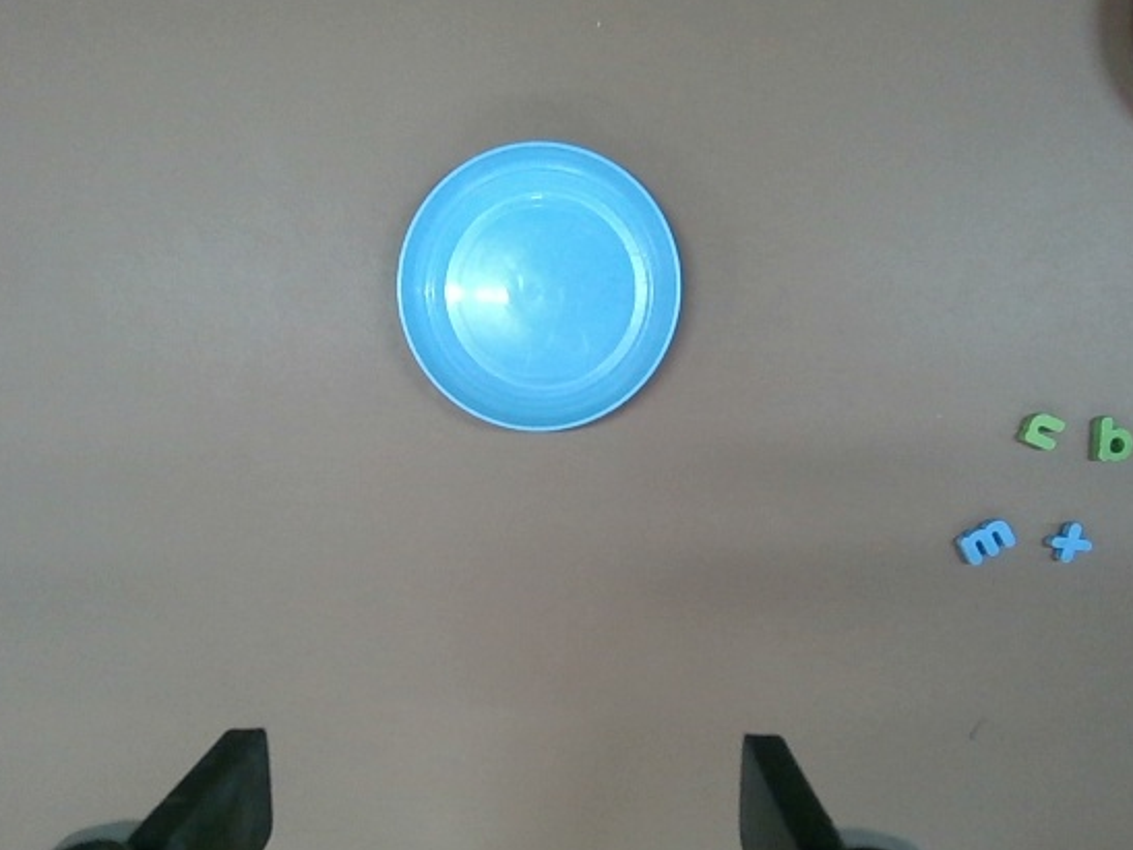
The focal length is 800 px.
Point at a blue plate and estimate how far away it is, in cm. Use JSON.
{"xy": [540, 265], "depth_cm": 57.7}
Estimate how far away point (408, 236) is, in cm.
56.0
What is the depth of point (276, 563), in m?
0.62
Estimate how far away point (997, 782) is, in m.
0.63
